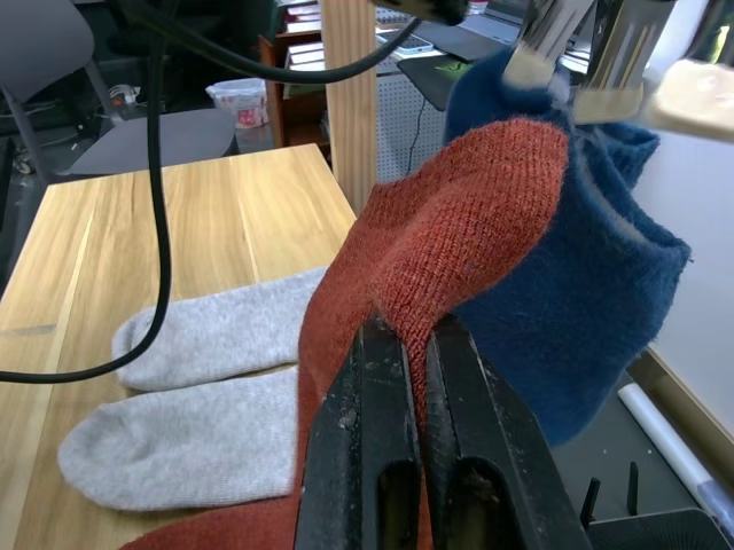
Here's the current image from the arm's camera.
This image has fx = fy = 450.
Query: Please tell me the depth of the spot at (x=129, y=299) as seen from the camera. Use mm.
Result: 339
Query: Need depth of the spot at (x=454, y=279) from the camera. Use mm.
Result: 80
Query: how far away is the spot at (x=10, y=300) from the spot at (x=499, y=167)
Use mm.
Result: 399
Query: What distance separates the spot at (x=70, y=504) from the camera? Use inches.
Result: 8.9
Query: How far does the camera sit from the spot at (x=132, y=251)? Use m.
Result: 0.384
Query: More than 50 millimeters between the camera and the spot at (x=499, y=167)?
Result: Yes
